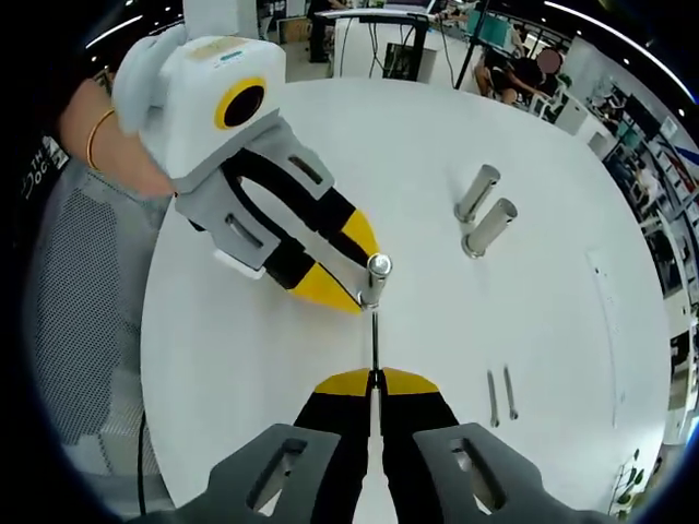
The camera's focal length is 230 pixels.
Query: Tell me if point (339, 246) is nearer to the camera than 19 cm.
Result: yes
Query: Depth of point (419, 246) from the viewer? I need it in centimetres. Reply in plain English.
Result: The distance between the lens and point (419, 246) is 20.5 cm.
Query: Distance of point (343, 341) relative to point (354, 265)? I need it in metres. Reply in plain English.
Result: The distance of point (354, 265) from point (343, 341) is about 0.062 m.
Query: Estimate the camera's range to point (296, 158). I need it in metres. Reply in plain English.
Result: From where the picture was taken, point (296, 158) is about 0.129 m away.
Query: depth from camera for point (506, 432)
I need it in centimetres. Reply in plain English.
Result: The distance from the camera to point (506, 432) is 13.6 cm.
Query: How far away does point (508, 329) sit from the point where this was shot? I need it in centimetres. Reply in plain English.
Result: Looking through the camera, point (508, 329) is about 17.7 cm away.
